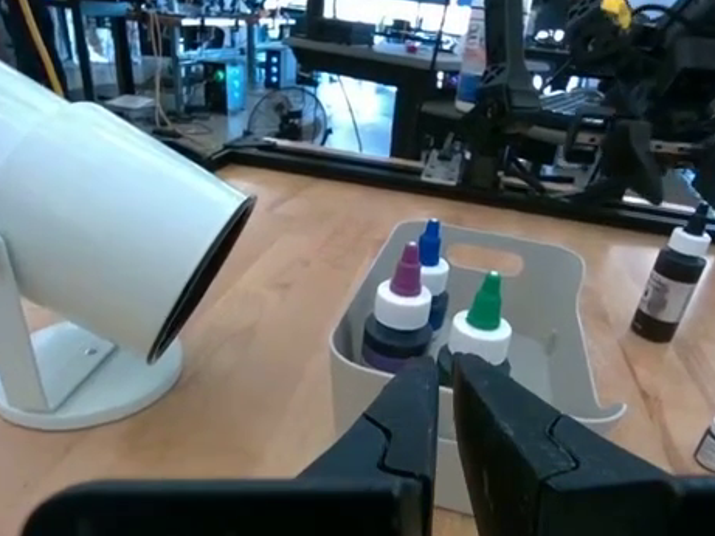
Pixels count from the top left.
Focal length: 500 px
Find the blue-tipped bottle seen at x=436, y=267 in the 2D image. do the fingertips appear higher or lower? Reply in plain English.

In the 2D image, the fingertips appear lower than the blue-tipped bottle seen at x=436, y=267.

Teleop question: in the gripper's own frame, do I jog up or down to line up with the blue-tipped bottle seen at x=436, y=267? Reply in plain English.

In the gripper frame, pointing straight at the blue-tipped bottle seen at x=436, y=267 requires the gripper to move down.

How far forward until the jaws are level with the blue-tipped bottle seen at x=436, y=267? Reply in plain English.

The approach depth from the fingertips to the blue-tipped bottle seen at x=436, y=267 is about 17.2 centimetres.

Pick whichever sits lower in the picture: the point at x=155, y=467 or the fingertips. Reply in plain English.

In the picture, the point at x=155, y=467 appears lower than the fingertips.

